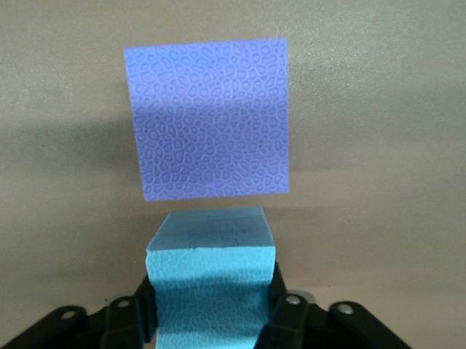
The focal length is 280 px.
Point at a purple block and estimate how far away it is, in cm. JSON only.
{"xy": [210, 121], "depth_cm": 10.3}
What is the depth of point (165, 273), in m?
0.126
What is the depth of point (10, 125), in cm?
16.7
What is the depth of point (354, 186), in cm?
17.7
